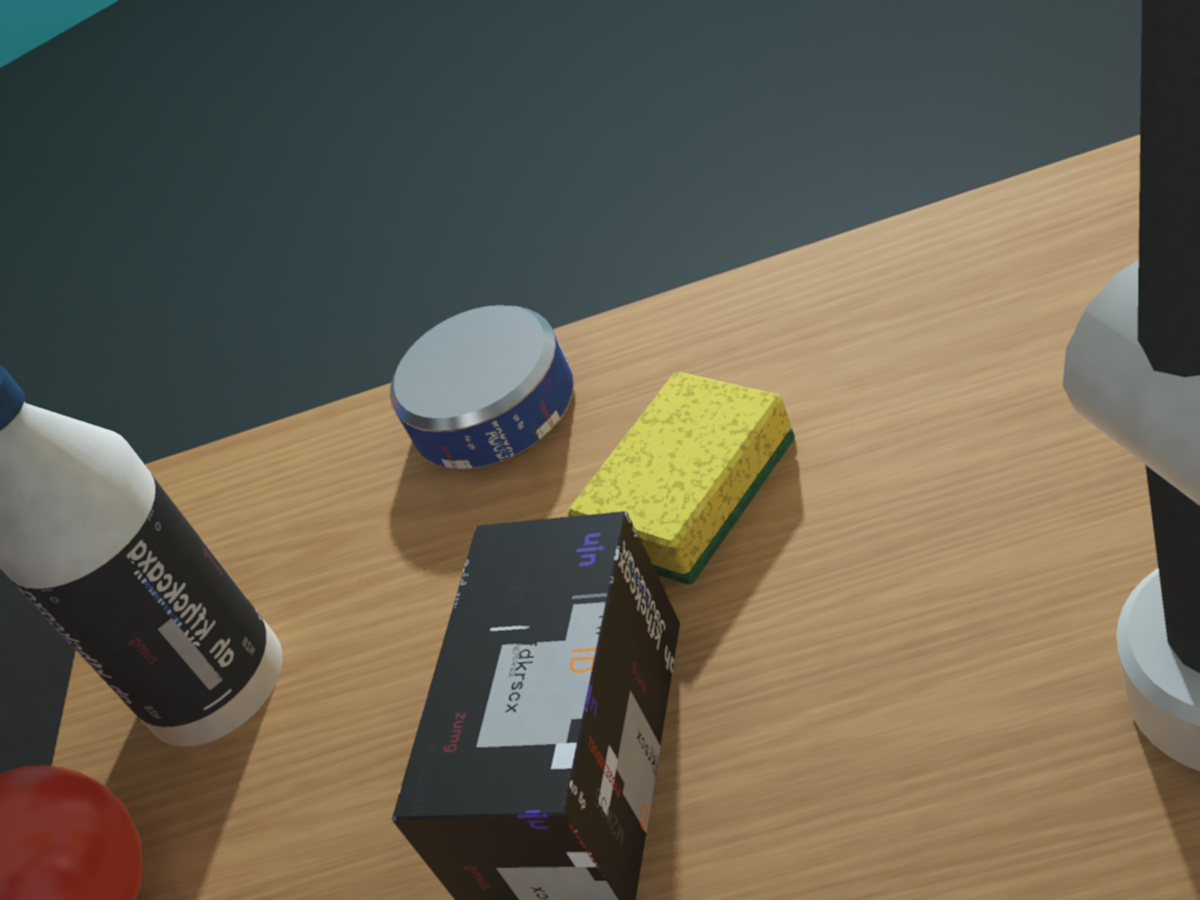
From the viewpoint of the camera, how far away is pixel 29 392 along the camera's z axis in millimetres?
2354

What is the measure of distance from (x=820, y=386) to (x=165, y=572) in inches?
11.56

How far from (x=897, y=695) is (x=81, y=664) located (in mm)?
389

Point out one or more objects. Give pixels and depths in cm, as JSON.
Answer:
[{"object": "can", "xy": [482, 387], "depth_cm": 70.5}]

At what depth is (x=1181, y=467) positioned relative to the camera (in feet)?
1.312

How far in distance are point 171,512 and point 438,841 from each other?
0.623 feet

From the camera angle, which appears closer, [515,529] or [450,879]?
[450,879]

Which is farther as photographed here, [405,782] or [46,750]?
[46,750]

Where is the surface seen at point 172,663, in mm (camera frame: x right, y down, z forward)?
(-175, 87, 621)

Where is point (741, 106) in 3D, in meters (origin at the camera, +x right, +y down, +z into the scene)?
(0.210, -0.510, 2.255)

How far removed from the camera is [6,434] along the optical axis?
1.835 ft

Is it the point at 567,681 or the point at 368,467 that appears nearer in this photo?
the point at 567,681

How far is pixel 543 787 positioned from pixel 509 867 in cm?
4.1

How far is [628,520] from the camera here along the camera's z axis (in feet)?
1.861

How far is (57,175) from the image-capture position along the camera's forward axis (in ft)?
9.393

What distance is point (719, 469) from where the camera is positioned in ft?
2.062

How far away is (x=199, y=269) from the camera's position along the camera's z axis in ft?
8.021

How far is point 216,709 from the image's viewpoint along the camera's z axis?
0.644 m
